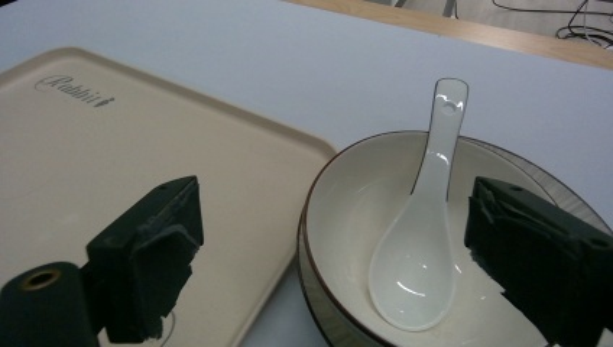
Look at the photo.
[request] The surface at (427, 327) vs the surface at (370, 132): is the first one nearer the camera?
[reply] Yes
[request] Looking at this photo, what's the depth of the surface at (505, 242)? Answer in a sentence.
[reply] In this image, the depth of the surface at (505, 242) is roughly 0.08 m.
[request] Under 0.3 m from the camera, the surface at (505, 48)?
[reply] No
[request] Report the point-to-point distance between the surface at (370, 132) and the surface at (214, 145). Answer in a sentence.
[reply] The surface at (370, 132) and the surface at (214, 145) are 0.14 m apart.
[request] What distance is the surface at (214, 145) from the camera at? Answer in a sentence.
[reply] The camera sees the surface at (214, 145) at a depth of 0.27 m.
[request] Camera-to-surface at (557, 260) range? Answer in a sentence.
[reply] The camera sees the surface at (557, 260) at a depth of 0.07 m.
